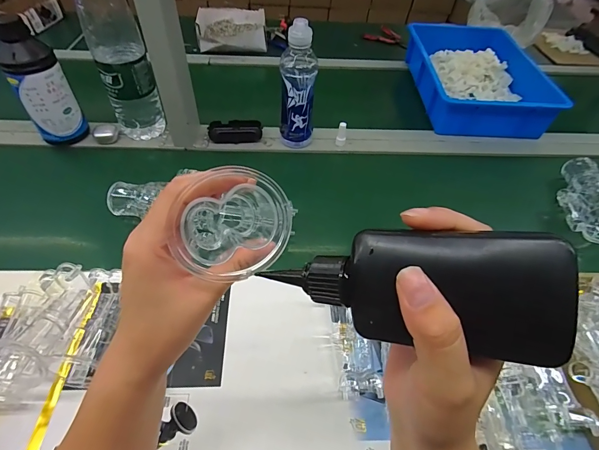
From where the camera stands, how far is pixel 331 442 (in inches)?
15.34

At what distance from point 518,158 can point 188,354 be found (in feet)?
2.44

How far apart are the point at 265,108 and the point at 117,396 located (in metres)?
0.99

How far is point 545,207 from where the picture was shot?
0.68m

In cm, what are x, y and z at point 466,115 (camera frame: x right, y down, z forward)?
(35.8, -23.4, 74.7)

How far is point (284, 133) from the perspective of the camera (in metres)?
0.71

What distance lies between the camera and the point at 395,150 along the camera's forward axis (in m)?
0.76

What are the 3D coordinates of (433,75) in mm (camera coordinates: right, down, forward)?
(302, -338, 787)

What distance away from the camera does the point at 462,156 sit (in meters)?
0.76

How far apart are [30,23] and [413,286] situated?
1.32 meters

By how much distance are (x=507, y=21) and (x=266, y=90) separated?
80.2cm

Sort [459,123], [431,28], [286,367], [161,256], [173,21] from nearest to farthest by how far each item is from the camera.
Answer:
[161,256] → [286,367] → [173,21] → [459,123] → [431,28]

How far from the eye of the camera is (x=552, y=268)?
0.14 meters

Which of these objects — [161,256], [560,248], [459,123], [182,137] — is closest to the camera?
[560,248]

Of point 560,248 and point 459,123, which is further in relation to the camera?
point 459,123

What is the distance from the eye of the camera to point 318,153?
29.49 inches

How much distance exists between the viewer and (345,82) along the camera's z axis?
3.299 feet

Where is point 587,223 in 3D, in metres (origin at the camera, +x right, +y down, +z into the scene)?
(0.486, -0.003, 0.588)

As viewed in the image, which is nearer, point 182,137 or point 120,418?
point 120,418

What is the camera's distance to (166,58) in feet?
1.91

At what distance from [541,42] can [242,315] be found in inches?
52.57

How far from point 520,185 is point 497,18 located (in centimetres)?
71.2

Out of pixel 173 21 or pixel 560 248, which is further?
pixel 173 21
